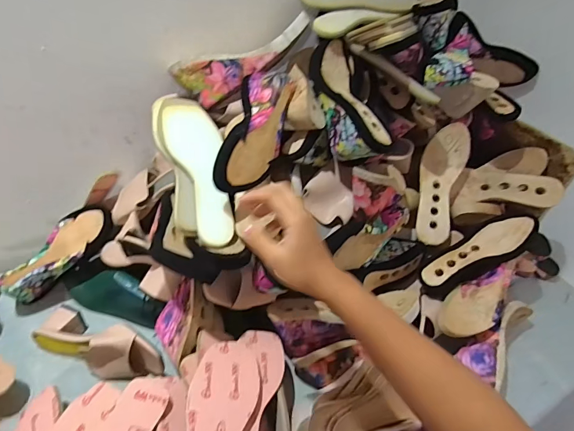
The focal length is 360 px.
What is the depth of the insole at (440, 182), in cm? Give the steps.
Opposite edges: (456, 122), (425, 244)
Actual size ≈ 24.8 cm
Size in the image = sqrt((456 - 425)^2 + (244 - 122)^2) = 126 px
Distance from the camera = focal length * actual size / size in the image = 360 * 24.8 / 126 = 70.9 cm
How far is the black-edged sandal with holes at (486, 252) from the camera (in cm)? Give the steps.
Opposite edges: (422, 286), (537, 219)
Actual size ≈ 24.2 cm
Size in the image = sqrt((537 - 422)^2 + (286 - 219)^2) = 133 px
Distance from the camera = focal length * actual size / size in the image = 360 * 24.2 / 133 = 65.5 cm
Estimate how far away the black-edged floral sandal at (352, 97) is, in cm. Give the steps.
Opposite edges: (330, 39), (370, 156)
Actual size ≈ 19.9 cm
Size in the image = sqrt((370 - 330)^2 + (156 - 39)^2) = 124 px
Distance from the camera = focal length * actual size / size in the image = 360 * 19.9 / 124 = 57.8 cm
